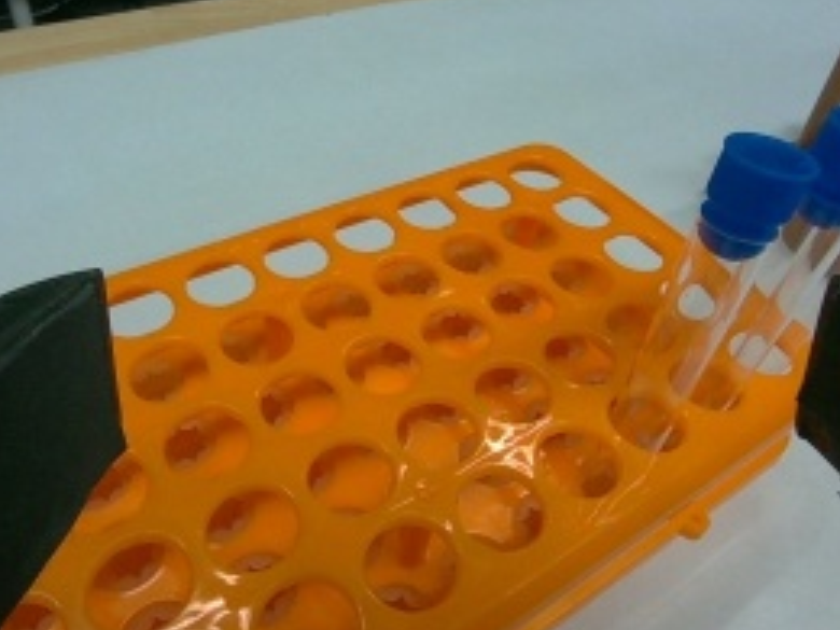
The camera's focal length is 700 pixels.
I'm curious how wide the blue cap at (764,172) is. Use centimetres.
Roughly 1.5 centimetres.
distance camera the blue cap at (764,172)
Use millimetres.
Depth: 119 millimetres.
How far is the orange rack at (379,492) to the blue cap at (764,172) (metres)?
Somewhere around 0.097 metres.
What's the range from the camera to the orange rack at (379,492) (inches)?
The orange rack at (379,492) sits about 5.9 inches away.
